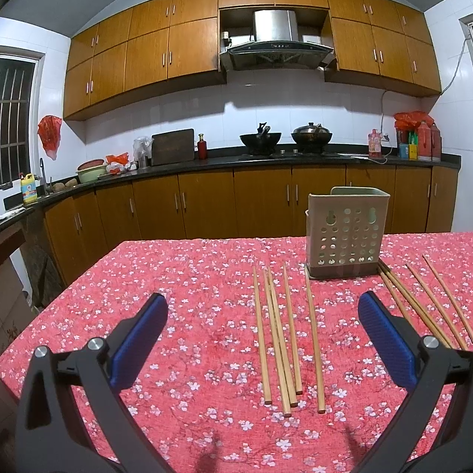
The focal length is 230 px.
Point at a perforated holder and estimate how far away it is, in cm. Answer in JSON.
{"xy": [344, 221], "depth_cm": 33.3}
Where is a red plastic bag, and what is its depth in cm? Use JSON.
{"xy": [407, 121], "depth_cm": 165.9}
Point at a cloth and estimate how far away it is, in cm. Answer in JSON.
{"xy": [195, 399], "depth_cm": 17.0}
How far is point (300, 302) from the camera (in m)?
0.315
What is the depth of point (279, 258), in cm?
44.9
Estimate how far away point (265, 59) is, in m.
1.442
